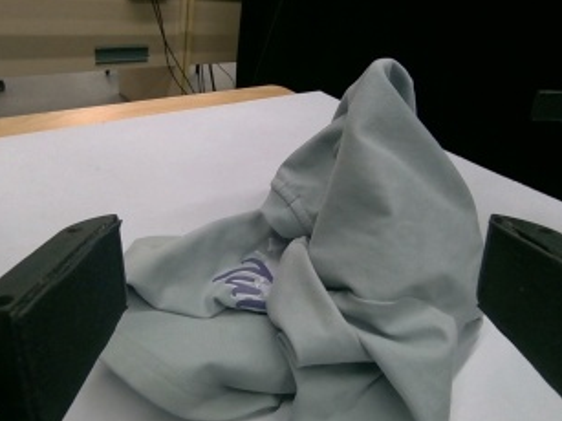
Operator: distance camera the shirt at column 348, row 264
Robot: 0.221 meters
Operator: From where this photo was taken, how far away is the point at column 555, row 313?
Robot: 0.075 meters
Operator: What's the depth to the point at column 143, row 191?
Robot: 0.359 meters
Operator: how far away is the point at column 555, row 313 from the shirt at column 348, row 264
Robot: 0.147 meters
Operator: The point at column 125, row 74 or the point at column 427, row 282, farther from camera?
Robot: The point at column 125, row 74
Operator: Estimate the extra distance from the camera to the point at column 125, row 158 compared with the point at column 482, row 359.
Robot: 0.128 meters
